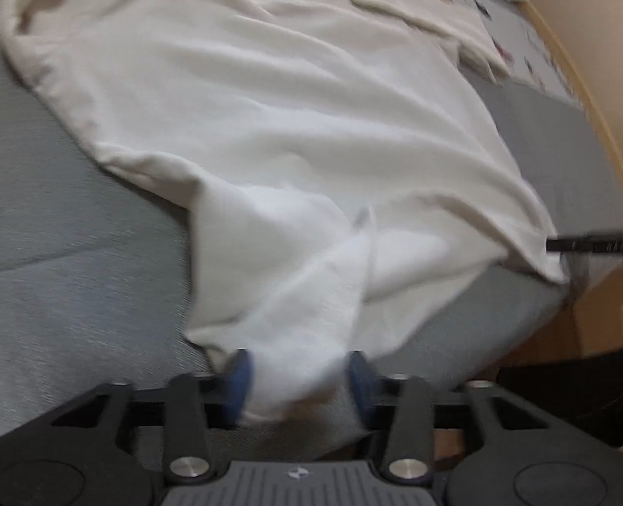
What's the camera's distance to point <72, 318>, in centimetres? 16.2 cm
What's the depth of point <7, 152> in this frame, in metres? 0.165 m
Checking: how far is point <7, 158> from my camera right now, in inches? 6.5 in
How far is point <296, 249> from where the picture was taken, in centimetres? 19.3 cm
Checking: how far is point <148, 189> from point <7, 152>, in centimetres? 10.1 cm
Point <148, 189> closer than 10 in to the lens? yes
